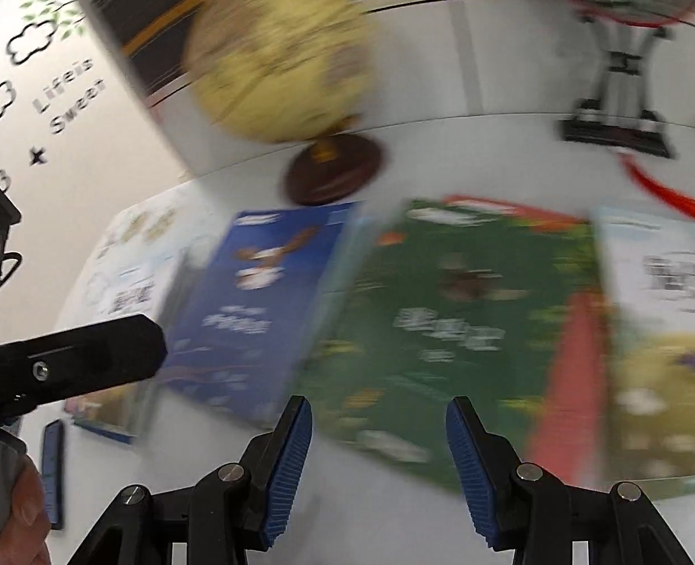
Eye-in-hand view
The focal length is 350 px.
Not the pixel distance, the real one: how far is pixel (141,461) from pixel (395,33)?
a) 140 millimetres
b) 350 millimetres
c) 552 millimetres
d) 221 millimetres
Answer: c
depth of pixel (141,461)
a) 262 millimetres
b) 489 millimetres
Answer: a
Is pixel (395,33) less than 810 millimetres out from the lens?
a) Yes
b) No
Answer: a
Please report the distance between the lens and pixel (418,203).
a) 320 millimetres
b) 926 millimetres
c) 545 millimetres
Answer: a
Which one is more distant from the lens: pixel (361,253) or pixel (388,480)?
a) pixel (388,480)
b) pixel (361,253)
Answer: b
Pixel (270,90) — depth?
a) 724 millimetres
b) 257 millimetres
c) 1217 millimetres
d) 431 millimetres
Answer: b
